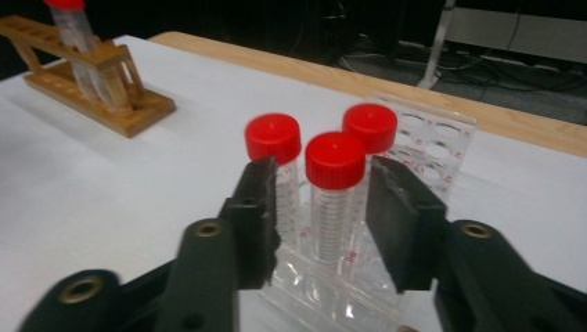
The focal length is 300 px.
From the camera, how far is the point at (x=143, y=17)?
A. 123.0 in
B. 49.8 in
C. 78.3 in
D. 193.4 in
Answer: B.
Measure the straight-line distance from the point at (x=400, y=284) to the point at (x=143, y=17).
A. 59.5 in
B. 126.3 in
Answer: A.
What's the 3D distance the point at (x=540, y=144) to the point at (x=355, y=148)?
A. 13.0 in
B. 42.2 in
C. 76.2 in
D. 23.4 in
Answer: A.
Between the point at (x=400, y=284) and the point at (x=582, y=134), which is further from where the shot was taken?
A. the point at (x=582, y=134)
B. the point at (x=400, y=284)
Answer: A.
